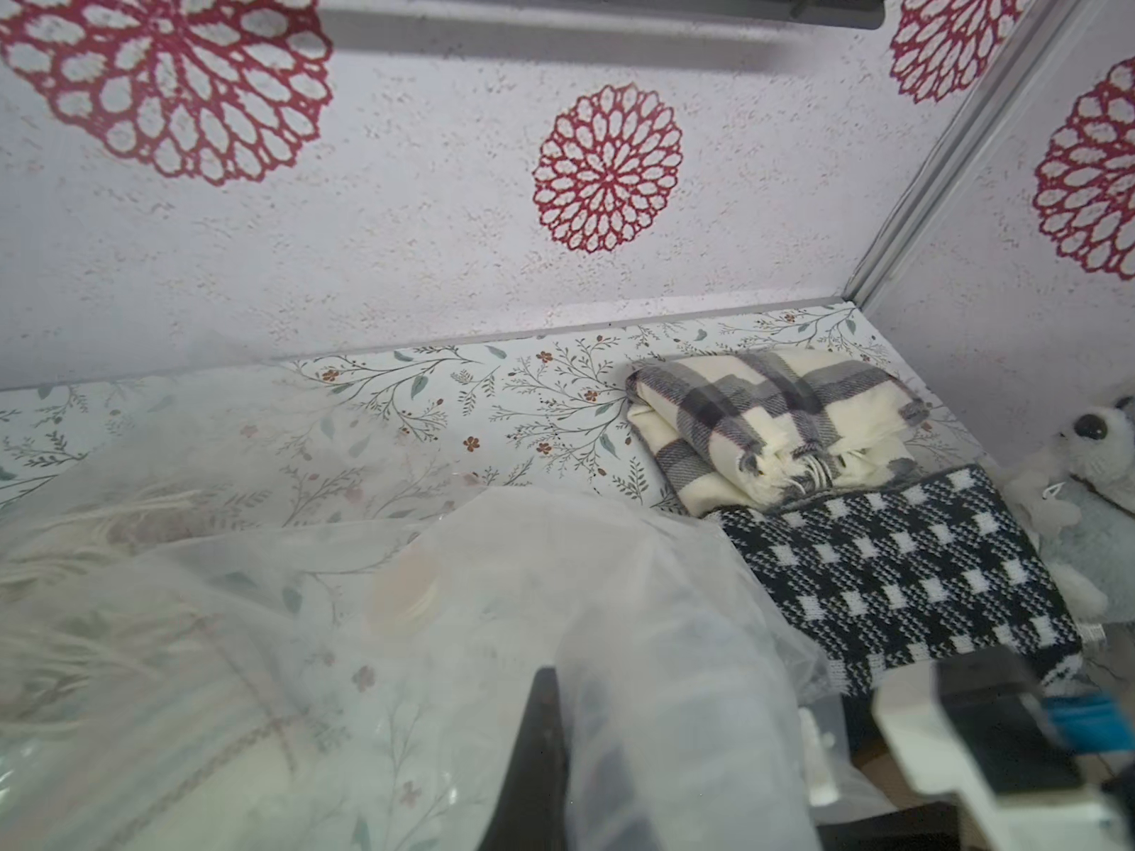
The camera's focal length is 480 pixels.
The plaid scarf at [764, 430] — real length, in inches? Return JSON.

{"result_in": 10.8}

